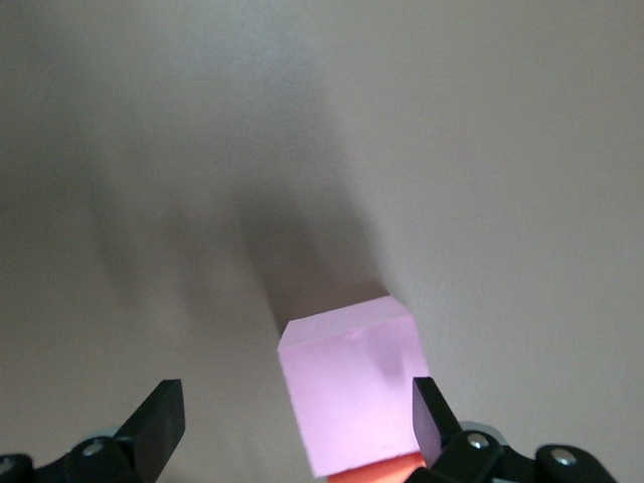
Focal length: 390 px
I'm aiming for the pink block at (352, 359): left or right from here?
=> right
